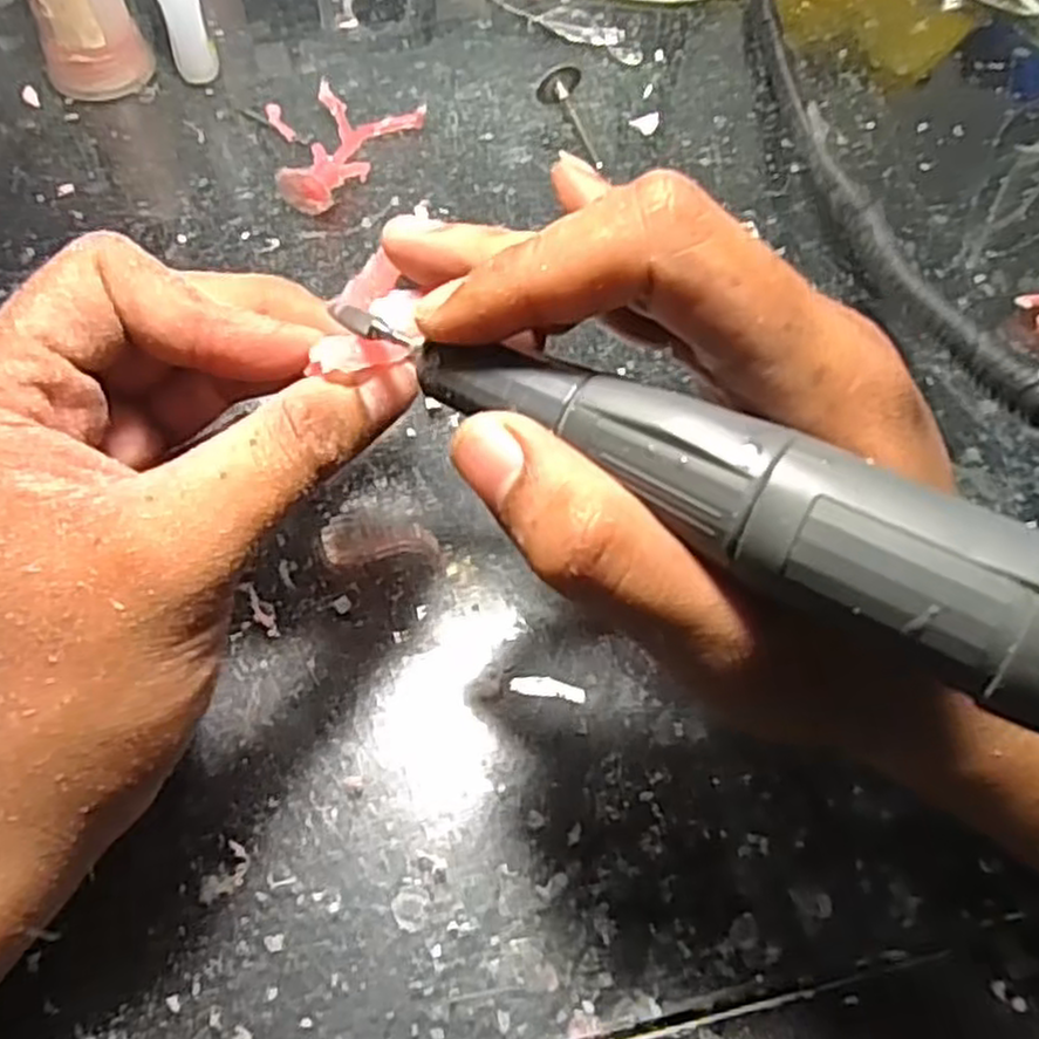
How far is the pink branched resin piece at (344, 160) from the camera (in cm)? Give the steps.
Endpoints: (264, 110), (427, 110)
Physical size ≈ 6.6 cm
Size in the image = 427 − 264 = 163 px
Focal length ≈ 890 px
Distance from the camera = focal length × physical size ÷ size in the image = 890 × 6.6 ÷ 163 = 36.0 cm
